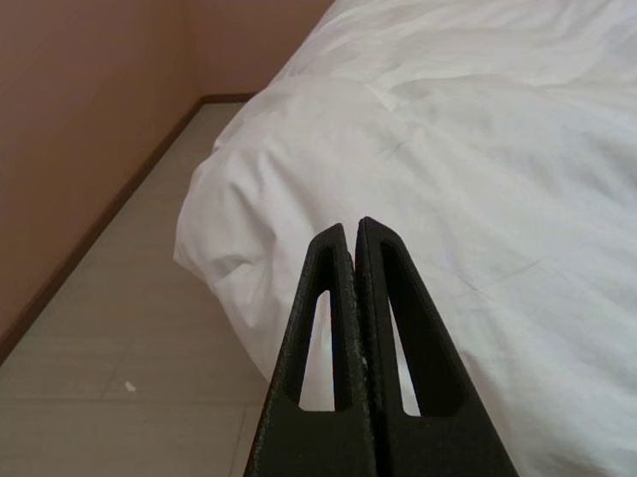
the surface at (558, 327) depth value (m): 0.38
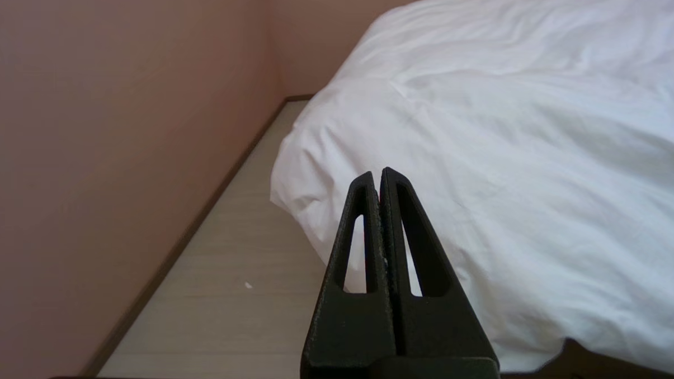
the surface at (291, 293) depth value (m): 1.07
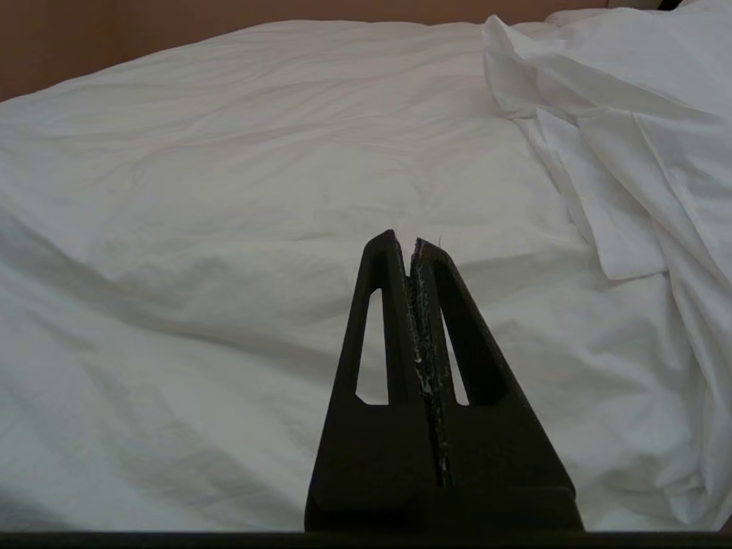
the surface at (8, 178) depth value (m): 0.46
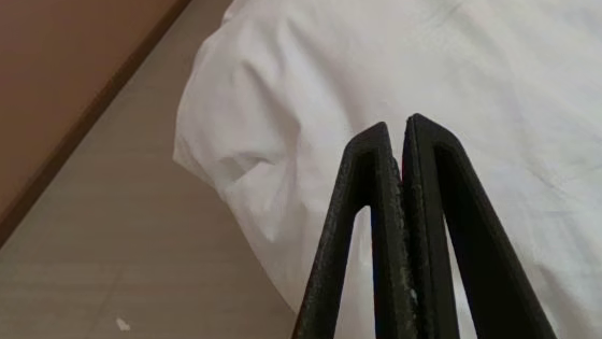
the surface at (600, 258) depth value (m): 0.36
